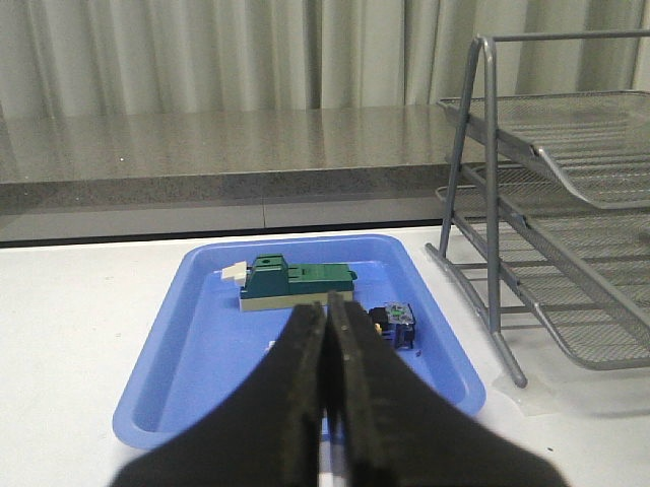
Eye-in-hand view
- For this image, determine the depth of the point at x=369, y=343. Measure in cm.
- 9.6cm
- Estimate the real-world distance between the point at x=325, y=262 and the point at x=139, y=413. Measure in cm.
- 30.9cm
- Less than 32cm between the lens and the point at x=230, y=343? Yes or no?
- no
